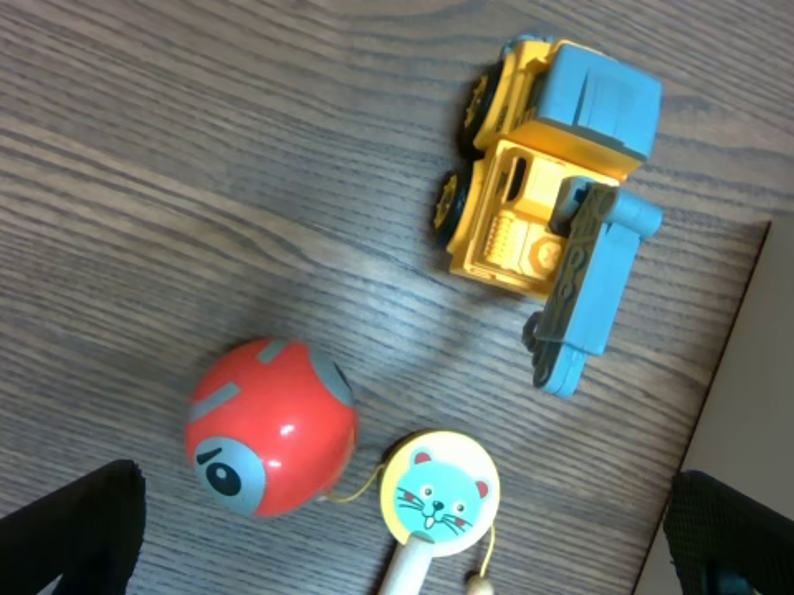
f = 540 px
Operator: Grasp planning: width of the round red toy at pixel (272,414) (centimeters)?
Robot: 5.3 centimeters.
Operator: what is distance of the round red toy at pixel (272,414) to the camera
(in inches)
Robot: 6.4 inches.
